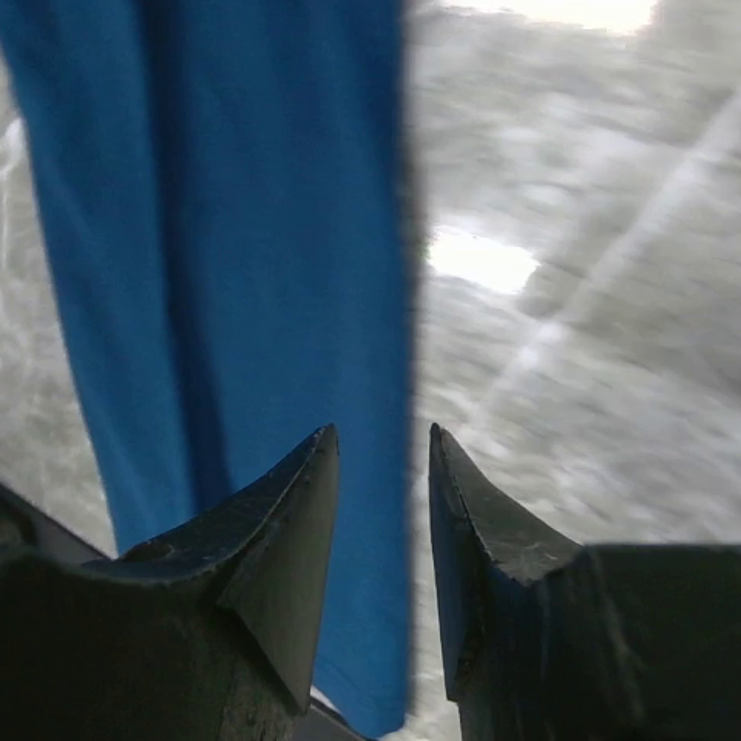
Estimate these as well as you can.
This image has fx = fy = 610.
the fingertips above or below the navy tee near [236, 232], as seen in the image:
Below.
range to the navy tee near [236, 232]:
232 mm.
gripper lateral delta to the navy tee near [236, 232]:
59 mm left.
